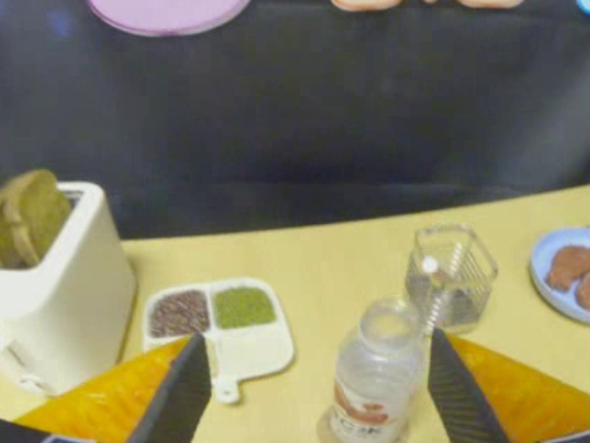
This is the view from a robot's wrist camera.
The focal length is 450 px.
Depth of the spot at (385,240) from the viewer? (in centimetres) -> 61.4 centimeters.
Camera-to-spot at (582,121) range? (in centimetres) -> 71.9 centimeters.
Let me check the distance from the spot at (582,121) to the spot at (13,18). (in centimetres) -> 101.0 centimeters.
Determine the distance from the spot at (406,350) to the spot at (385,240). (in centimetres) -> 36.1 centimeters.
